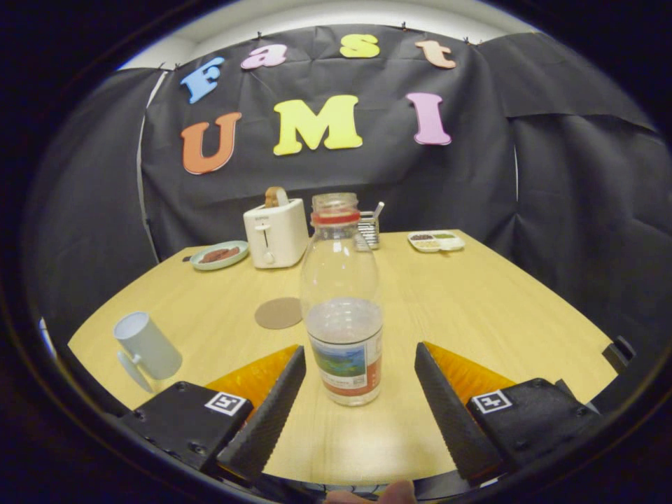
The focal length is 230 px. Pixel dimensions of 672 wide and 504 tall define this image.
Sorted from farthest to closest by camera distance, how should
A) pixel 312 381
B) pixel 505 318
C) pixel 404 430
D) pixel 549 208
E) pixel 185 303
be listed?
pixel 549 208, pixel 185 303, pixel 505 318, pixel 312 381, pixel 404 430

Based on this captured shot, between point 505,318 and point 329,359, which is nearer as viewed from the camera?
point 329,359

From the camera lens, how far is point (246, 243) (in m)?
0.72

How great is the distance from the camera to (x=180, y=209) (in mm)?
886

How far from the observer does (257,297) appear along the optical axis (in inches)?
17.44

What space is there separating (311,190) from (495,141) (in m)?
0.83

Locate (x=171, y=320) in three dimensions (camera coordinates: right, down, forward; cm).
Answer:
(-36.7, 16.3, 38.6)

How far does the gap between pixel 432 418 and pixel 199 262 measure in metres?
0.74

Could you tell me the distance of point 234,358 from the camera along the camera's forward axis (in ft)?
0.94

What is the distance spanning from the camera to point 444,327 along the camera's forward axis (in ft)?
0.98

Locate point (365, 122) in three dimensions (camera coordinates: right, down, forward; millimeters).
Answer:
(96, -572, 743)

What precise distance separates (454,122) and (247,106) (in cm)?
88.0

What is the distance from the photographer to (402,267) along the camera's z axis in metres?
0.50

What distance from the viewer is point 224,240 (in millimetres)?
905

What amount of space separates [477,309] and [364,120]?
82.2cm

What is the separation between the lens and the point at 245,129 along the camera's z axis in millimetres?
785

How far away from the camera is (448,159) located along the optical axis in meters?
0.75

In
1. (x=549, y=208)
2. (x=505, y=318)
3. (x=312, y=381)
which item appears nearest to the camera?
(x=312, y=381)

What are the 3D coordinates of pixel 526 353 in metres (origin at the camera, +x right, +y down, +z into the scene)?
(0.260, 0.160, 0.203)

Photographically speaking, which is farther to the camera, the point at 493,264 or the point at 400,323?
the point at 493,264

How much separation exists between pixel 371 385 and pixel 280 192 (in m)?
0.55

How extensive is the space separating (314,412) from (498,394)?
0.22m

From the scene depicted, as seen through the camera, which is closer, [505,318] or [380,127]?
[505,318]
